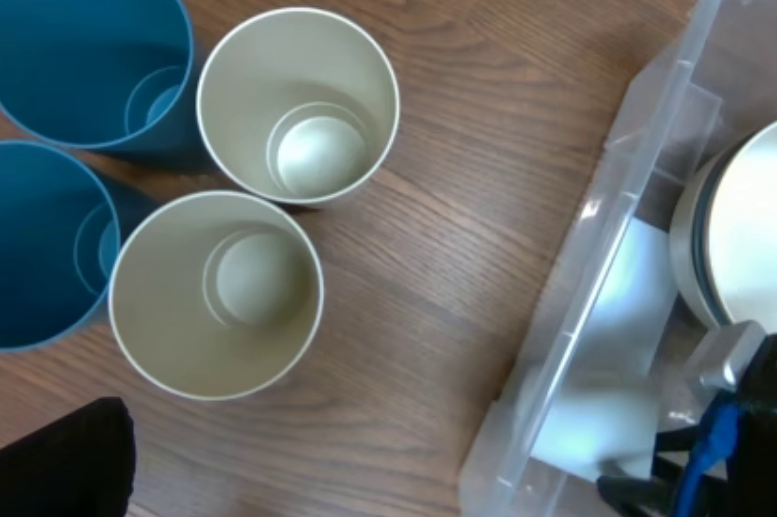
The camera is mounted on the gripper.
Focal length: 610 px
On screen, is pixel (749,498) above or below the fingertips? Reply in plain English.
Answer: Pixel (749,498) appears below the fingertips in the 2D image.
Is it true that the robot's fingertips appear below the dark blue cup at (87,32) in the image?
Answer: Yes.
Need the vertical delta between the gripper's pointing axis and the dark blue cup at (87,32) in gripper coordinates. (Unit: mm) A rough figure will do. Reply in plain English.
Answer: Should be 17 mm up.
